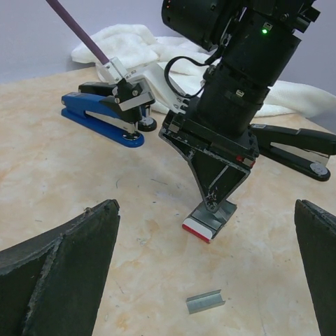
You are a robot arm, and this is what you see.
What's the distance between the spot at column 123, row 258 and the black stapler at column 296, row 148? (Unit: centimeters) Answer: ~31 centimetres
Distance, the spot at column 315, row 35 to the spot at column 253, row 300? (Unit: centimeters) Answer: ~56 centimetres
depth from camera for the black stapler at column 296, row 148
(Unit: centimeters) Answer: ~46 centimetres
Looking at this photo, what's the depth of the spot at column 153, row 234? (Unit: centimeters) Answer: ~35 centimetres
Please report the distance between the lens and the spot at column 315, row 35. (Unit: centimeters) Answer: ~60 centimetres
